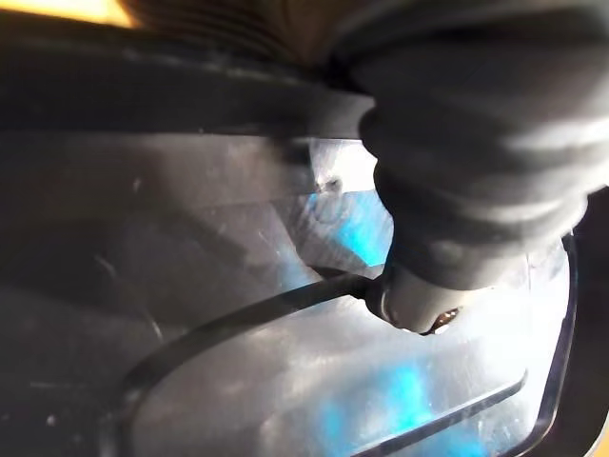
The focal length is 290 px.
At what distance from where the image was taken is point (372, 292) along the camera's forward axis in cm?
9.9

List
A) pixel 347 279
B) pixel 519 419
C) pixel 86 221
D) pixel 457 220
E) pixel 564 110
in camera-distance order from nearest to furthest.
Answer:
1. pixel 564 110
2. pixel 457 220
3. pixel 86 221
4. pixel 347 279
5. pixel 519 419

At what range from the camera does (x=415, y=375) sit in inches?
5.54

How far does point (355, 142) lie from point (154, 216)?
0.072m

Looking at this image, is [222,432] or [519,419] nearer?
[222,432]

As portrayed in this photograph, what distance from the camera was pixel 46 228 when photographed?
0.265 feet

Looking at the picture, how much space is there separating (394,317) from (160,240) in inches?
3.23

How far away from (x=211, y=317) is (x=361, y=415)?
0.276ft

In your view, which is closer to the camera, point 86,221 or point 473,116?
point 473,116

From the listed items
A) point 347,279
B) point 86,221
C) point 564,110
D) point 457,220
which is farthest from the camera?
point 347,279

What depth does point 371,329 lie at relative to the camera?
0.418 feet

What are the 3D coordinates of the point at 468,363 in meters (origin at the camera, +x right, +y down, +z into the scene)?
(0.084, 0.067, 0.153)

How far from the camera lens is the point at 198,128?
0.271ft

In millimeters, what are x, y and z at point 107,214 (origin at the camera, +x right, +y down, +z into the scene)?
(-63, -7, 87)

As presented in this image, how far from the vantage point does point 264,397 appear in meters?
0.112

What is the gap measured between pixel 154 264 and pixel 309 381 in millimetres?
76

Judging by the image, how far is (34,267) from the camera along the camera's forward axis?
81mm

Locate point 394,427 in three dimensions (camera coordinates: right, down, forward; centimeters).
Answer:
(4.0, 9.2, 14.0)

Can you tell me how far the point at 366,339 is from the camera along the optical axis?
12.7 cm

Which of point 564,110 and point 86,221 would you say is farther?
point 86,221

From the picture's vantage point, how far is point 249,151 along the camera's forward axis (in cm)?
9.4

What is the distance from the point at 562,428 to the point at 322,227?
0.230m
